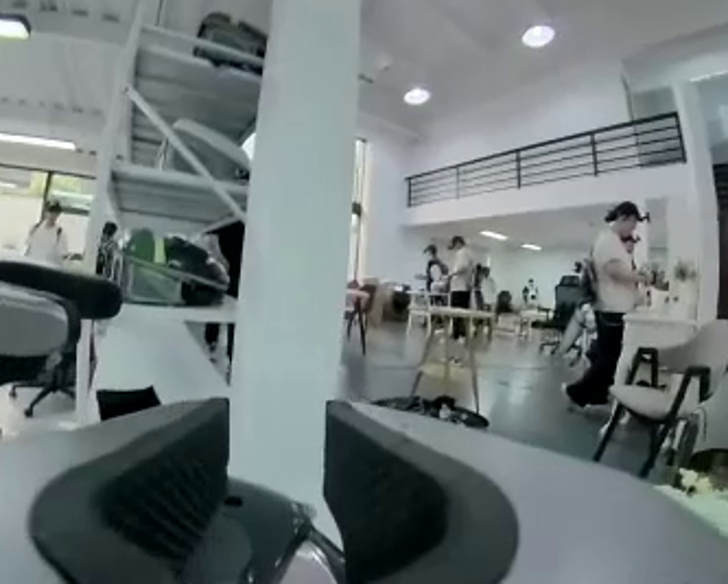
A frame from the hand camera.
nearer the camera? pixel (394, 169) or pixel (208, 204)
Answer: Pixel (208, 204)
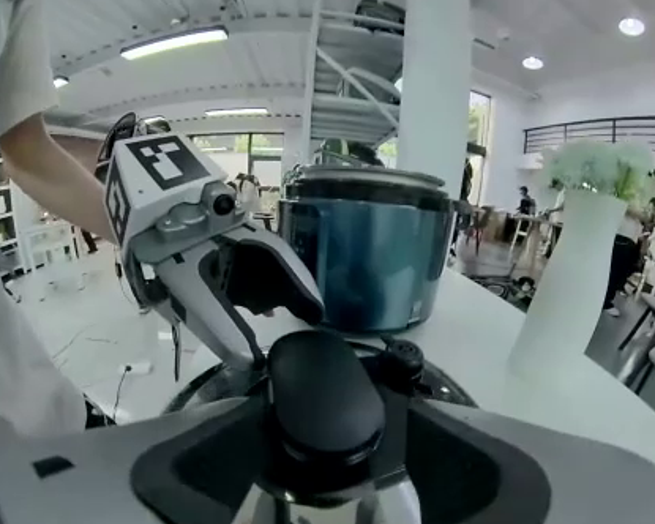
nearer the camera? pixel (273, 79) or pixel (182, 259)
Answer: Pixel (182, 259)
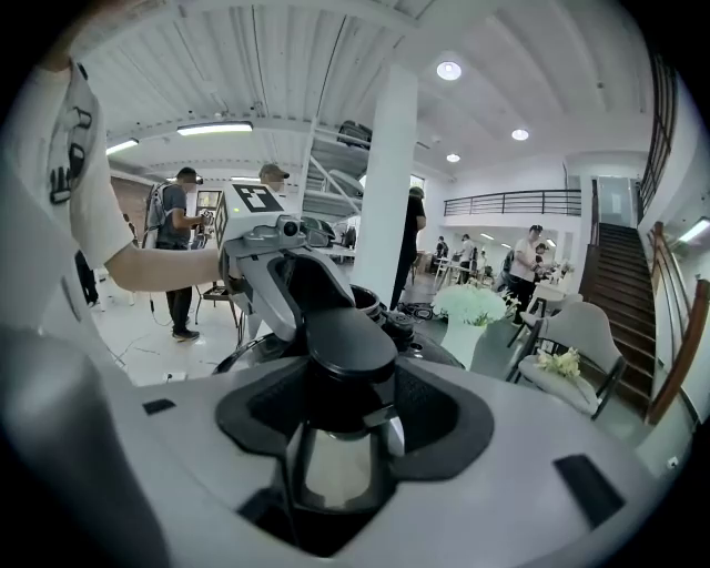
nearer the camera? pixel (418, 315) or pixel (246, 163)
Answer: Pixel (418, 315)
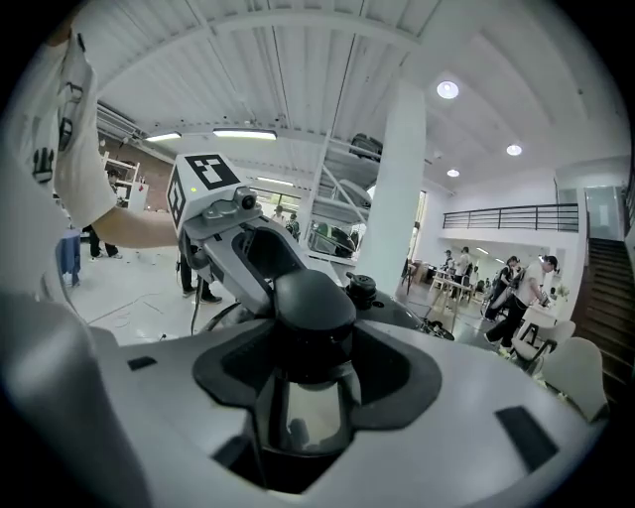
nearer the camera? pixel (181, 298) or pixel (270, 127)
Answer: Pixel (181, 298)
